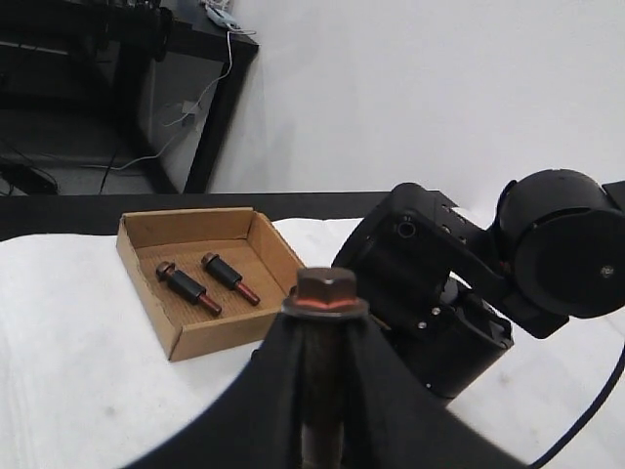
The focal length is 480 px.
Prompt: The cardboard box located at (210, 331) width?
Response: 0.165 metres

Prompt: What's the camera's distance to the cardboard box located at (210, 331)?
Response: 0.398 metres

